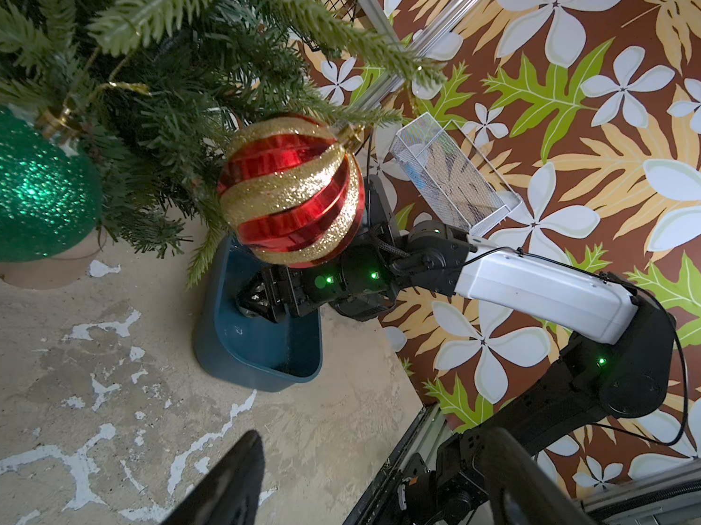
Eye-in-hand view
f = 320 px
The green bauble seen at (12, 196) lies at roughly 11 cm from the camera.
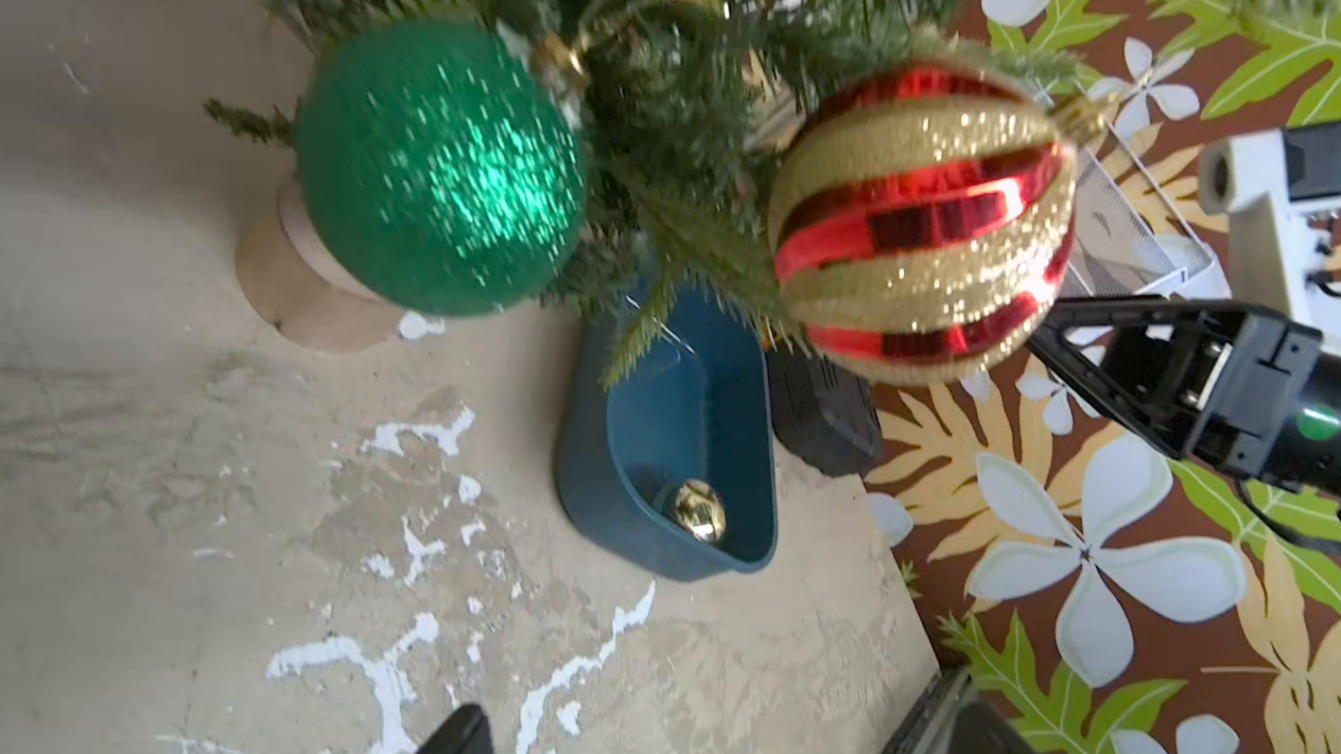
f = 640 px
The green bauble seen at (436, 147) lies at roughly 12 cm from the camera.
